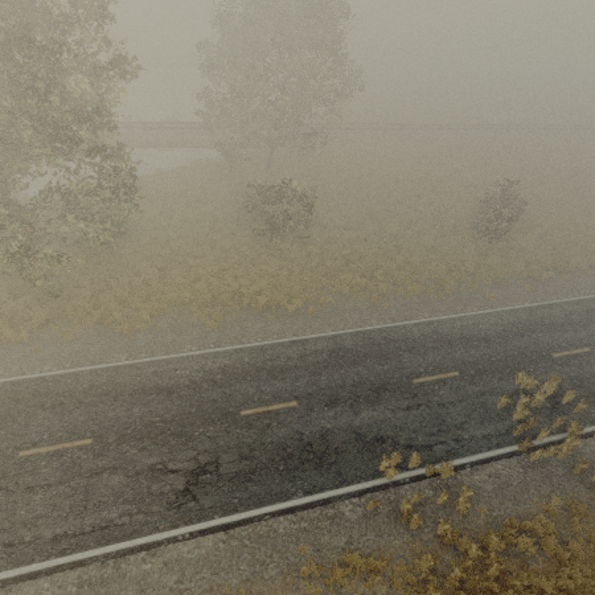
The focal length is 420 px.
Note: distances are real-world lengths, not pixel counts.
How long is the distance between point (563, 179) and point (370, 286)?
27936mm

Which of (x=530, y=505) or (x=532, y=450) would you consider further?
(x=532, y=450)

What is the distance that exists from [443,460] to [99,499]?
37.7ft

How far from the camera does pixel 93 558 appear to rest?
10.6m

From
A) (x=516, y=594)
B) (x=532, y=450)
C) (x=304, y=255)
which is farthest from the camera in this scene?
(x=304, y=255)

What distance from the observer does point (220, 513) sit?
12.2m

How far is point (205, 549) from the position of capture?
11431 mm

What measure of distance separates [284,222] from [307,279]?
6.45 m

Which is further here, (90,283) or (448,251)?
(448,251)

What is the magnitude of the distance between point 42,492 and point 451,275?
22.5 metres

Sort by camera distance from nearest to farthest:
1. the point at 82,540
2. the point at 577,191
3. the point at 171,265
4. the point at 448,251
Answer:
the point at 82,540
the point at 171,265
the point at 448,251
the point at 577,191

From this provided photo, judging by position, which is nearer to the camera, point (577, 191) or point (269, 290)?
point (269, 290)

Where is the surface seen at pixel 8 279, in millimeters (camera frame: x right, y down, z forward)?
(-14386, -890, 19704)

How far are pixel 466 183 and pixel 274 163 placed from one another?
1602 centimetres

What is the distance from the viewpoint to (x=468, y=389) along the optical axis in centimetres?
1801

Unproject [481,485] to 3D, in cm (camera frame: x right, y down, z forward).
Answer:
(618, 644, 1470)

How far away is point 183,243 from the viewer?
80.6 ft
